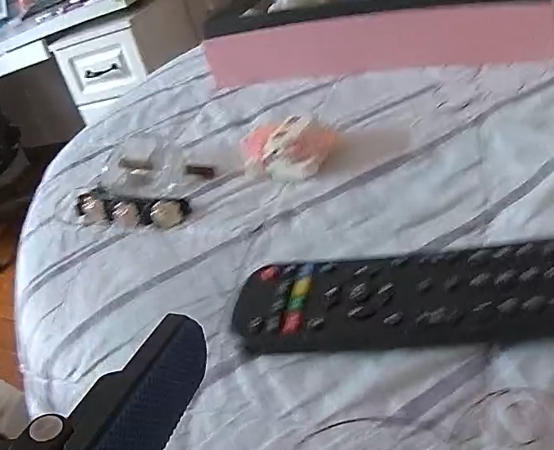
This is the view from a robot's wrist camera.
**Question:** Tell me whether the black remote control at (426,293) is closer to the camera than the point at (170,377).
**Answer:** No.

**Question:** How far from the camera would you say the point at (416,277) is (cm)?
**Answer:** 17.8 cm.

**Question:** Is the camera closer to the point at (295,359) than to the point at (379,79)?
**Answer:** Yes.

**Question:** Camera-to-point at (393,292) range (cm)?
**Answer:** 17.8 cm.

